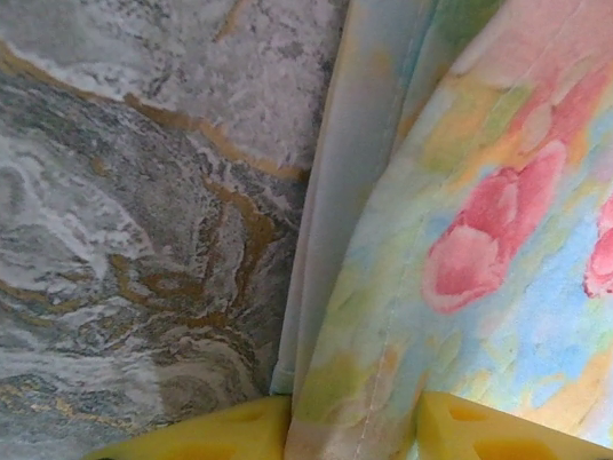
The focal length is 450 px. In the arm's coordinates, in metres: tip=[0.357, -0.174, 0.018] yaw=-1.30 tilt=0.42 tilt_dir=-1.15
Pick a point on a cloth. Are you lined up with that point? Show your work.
Cloth: at (523, 276)
Spot straight below the gripper: (353, 416)
Gap right in the image ≈ 0.037 m
Gap up in the image ≈ 0.026 m
Image right, in the arm's axes = (cos(yaw), sin(yaw)) = (cos(-1.30), sin(-1.30)) = (0.267, -0.964)
Image up, in the arm's axes = (-sin(yaw), cos(yaw)) = (0.964, 0.267)
Move = gap right × image right + gap up × image up = 0.037 × (0.267, -0.964) + 0.026 × (0.964, 0.267) = (0.035, -0.029) m
Goal = tip + move = (0.357, -0.174) + (0.035, -0.029) = (0.392, -0.203) m
Length of the move = √(0.035² + (-0.029)²) = 0.045 m
Lined up (within 0.02 m)? 0.045 ≥ 0.02, so no
